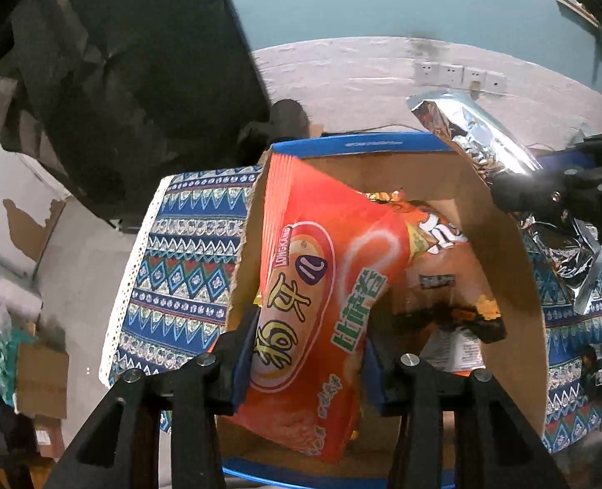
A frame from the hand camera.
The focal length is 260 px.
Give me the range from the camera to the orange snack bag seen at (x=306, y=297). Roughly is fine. around 99 millimeters
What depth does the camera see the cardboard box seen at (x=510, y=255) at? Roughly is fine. around 161 millimeters
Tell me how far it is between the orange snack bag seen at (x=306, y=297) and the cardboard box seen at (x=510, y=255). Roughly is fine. around 185 millimeters
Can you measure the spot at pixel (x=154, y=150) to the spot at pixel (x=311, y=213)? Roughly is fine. around 473 millimeters
